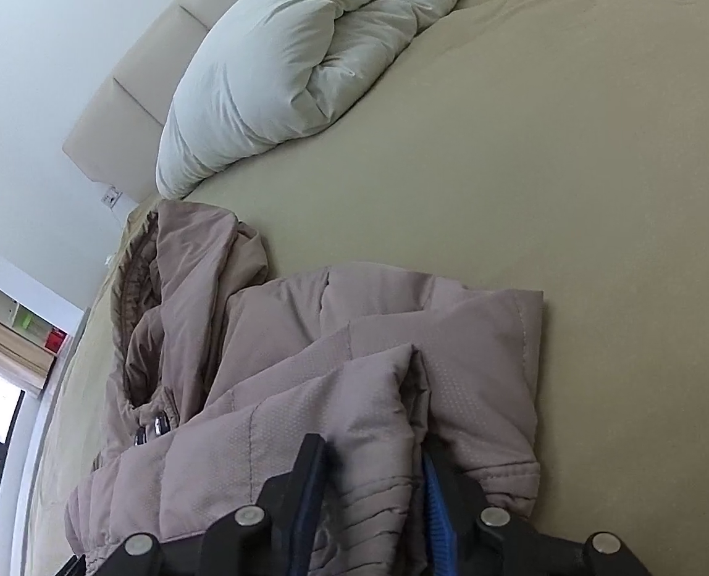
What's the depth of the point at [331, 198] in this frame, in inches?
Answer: Around 13.1 in.
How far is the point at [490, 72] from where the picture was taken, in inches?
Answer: The depth is 11.7 in.
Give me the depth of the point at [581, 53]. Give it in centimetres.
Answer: Roughly 23.4 cm from the viewpoint.
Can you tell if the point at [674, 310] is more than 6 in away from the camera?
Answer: no
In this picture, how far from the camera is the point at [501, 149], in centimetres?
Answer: 22.1 cm from the camera.
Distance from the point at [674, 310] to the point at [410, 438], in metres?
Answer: roughly 0.106 m
